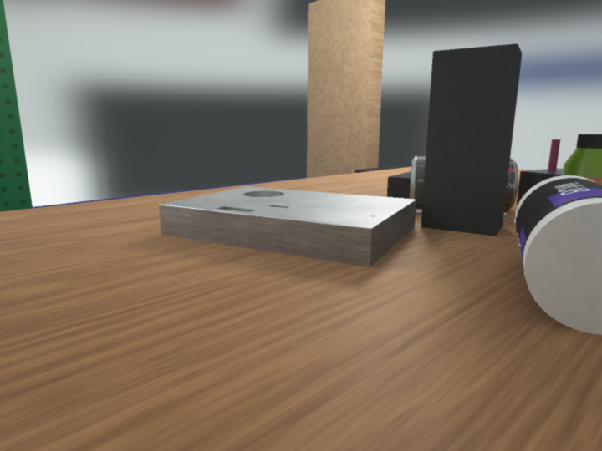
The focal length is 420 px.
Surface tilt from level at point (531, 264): 90 degrees
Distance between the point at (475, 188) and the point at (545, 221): 199 millimetres
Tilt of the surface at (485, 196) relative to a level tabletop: 90 degrees
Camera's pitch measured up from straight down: 77 degrees
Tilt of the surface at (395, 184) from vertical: 0 degrees
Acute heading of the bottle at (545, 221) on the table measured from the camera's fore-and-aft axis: 24 degrees
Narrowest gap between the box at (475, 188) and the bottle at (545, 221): 31 millimetres
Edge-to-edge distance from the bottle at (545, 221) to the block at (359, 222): 92 millimetres
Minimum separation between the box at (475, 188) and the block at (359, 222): 7 millimetres
